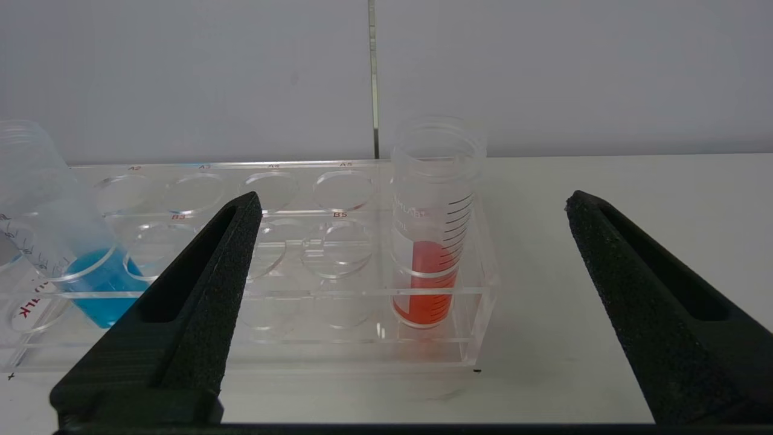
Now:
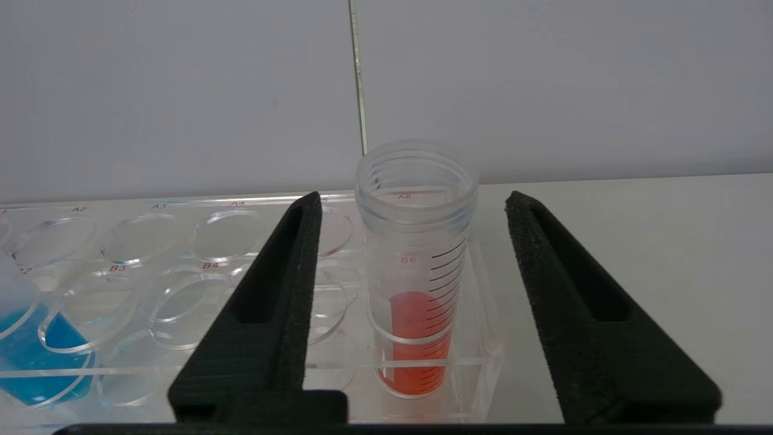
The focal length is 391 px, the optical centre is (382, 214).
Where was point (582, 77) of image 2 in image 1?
[582, 61]
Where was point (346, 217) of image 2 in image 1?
[369, 180]
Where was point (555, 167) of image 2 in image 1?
[555, 142]
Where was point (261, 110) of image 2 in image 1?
[297, 84]
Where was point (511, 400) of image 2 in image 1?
[503, 327]
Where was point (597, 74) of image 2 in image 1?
[595, 59]
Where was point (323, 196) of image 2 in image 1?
[349, 161]
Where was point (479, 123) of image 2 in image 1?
[489, 100]
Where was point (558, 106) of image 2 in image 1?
[559, 87]
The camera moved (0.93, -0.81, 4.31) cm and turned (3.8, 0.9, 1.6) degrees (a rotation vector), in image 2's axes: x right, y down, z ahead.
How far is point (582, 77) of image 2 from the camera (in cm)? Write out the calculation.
Match in image 1: (582, 61)
Lens distortion: small
Without the rotation = (582, 61) rotated by (-3.8, -0.9, -1.6) degrees = (566, 86)
Parallax in x = 566 - 582 = -16 px
Pixels from centre = 566 - 382 = 184 px
Depth = (focal length * move right - pixels from centre * move ahead) / parallax = (391 * 0.93 - 184 * 4.31) / (-16) = (363.63 - 793.04) / (-16) = -429.41 / (-16) = 26.8 cm
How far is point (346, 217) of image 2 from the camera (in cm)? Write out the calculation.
Match in image 1: (369, 180)
Lens distortion: small
Without the rotation = (369, 180) rotated by (-3.8, -0.9, -1.6) degrees = (362, 206)
Parallax in x = 362 - 346 = 16 px
Pixels from centre = 362 - 382 = -20 px
Depth = (focal length * move right - pixels from centre * move ahead) / parallax = (391 * 0.93 - (-20) * 4.31) / 16 = (363.63 - (-86.2)) / 16 = 449.83 / 16 = 28.1 cm
